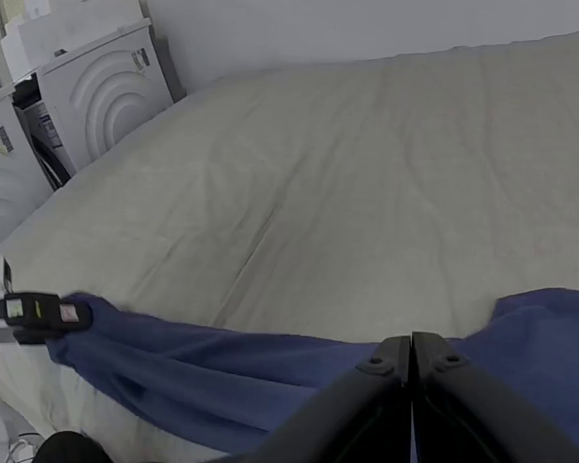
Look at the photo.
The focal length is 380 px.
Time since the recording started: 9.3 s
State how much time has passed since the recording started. 9.3 seconds have passed since the recording started.
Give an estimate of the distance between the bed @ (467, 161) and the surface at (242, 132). About 20.2 inches.
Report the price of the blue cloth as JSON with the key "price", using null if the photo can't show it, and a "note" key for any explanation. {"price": null, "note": "The photo can't show what the cloth cost."}
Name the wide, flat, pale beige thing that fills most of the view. A bed or mattress
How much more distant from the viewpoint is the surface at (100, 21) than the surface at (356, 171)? About 25.5 inches.
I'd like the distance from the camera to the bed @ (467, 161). About 18.5 inches.
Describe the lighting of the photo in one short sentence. The lighting is rather dim and muted.
